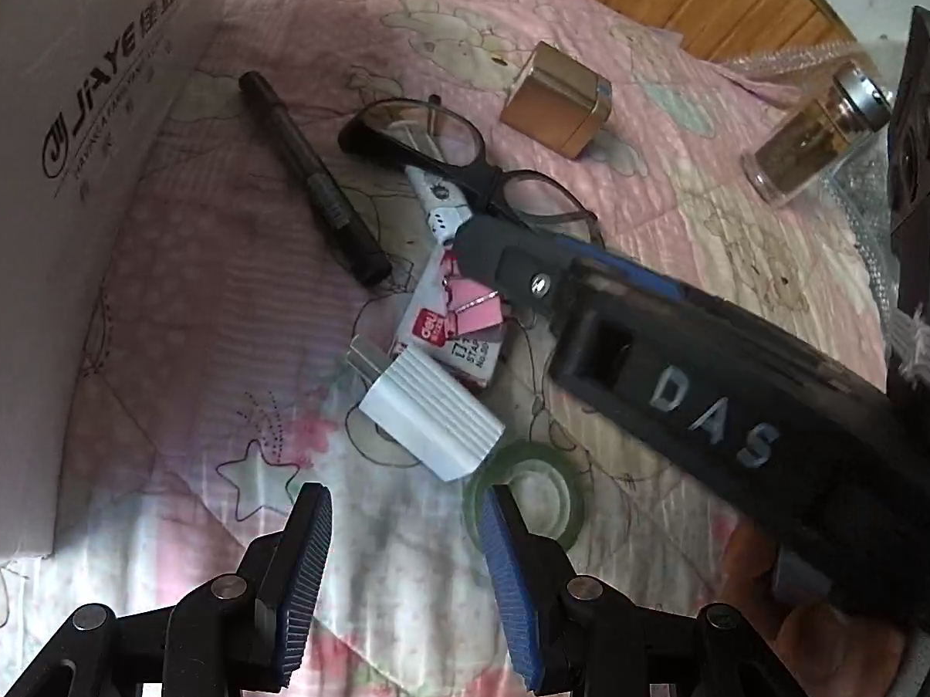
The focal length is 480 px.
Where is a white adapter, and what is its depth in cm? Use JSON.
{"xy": [414, 400], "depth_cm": 14.7}
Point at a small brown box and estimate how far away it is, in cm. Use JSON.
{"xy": [560, 101], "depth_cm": 22.1}
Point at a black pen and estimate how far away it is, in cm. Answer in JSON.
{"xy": [337, 216], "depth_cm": 18.1}
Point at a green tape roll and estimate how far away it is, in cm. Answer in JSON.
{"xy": [539, 474], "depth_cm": 17.6}
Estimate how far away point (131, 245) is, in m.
0.16
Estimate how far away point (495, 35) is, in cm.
28.8
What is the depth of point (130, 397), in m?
0.15
